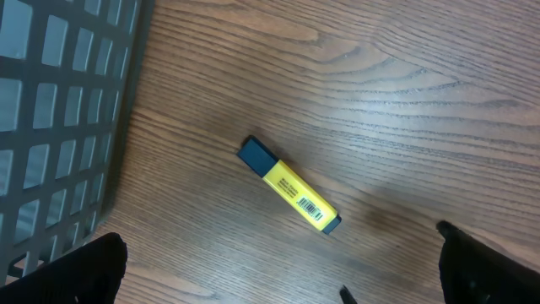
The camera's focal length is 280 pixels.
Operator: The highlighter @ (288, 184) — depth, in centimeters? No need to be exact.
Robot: 25 cm
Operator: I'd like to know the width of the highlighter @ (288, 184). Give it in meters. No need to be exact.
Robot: 0.02 m
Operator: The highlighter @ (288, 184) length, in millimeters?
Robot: 115 mm
